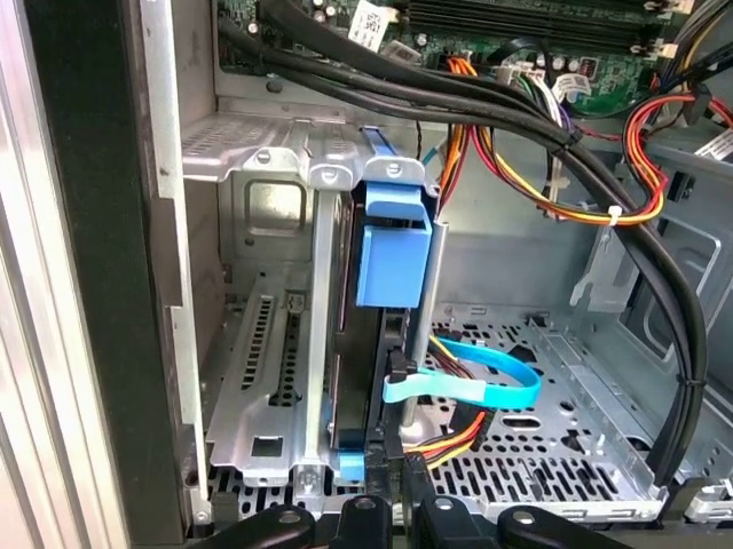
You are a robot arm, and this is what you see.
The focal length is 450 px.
Is the spot @ 378,344 more than 3 in from where the picture was taken? (yes/no)
Yes.
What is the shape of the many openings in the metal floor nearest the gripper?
Elongated slots
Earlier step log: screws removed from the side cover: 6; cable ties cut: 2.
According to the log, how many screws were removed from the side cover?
6 screws
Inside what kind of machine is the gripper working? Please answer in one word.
Computer
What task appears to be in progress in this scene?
The gripper appears to be handling a drive or its cable inside an open case.
depth from camera for the metal drive cage @ 276,379
In inches, please.
Its depth is about 8.8 in.
